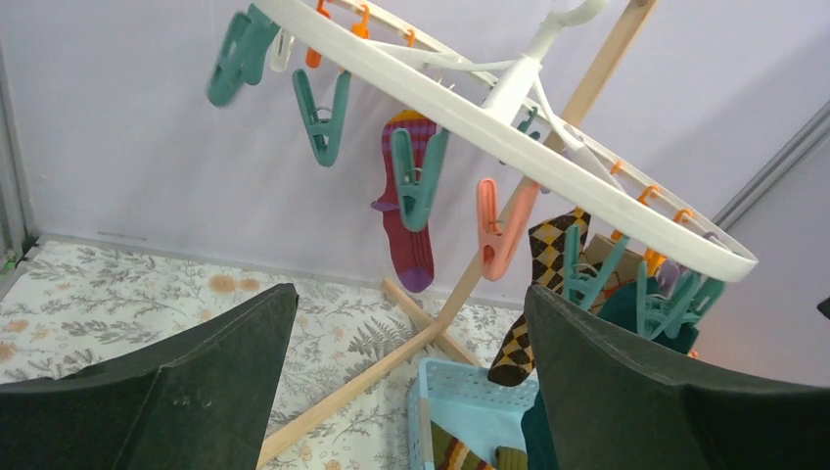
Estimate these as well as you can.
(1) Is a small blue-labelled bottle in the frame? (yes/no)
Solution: No
(2) Find an argyle sock. Give the pixel, then the depth in millimetres.
Solution: (548,257), 504 millimetres
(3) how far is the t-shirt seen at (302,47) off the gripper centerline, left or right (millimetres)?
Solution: Not in this picture
